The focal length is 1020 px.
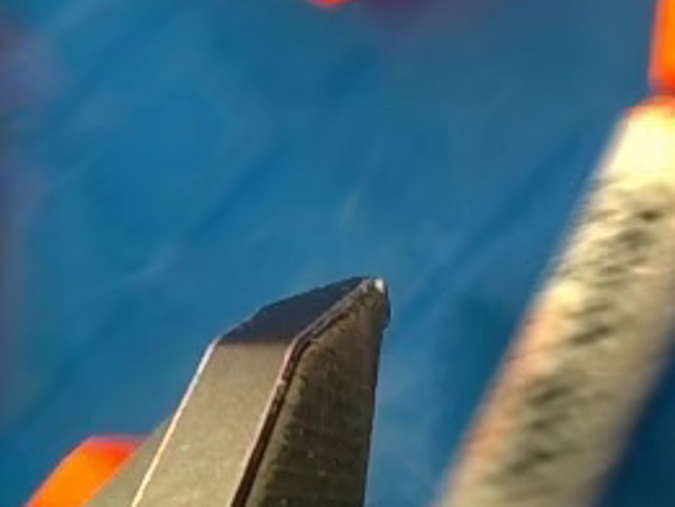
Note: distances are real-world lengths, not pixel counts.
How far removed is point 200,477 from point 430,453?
0.047 metres

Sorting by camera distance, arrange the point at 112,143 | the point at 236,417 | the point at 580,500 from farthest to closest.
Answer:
the point at 112,143 → the point at 580,500 → the point at 236,417

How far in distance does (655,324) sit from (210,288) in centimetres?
5.5

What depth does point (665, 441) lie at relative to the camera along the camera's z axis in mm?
100

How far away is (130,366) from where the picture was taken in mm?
130

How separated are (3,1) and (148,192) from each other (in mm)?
37

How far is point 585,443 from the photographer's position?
0.099 meters

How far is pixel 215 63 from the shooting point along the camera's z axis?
132 mm

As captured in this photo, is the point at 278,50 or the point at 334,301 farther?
the point at 278,50

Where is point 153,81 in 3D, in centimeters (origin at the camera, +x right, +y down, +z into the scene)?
(-2.3, -2.2, 13.6)

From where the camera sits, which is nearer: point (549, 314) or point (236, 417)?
point (236, 417)

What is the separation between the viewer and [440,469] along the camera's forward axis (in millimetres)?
110

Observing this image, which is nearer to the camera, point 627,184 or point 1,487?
point 627,184

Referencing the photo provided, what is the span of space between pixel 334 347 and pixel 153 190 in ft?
0.180

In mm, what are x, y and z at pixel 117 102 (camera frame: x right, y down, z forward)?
(-28, -19, 137)

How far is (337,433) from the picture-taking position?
3.32 inches

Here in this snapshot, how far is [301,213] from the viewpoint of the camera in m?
0.123

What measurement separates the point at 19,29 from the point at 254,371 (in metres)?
0.086

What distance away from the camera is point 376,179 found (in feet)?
0.392

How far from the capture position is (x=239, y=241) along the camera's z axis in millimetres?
127

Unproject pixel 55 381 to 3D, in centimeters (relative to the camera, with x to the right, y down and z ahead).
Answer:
(-3.4, 1.6, 13.4)

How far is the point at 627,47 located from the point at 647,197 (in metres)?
0.020

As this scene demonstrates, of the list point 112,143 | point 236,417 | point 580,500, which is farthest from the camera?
point 112,143
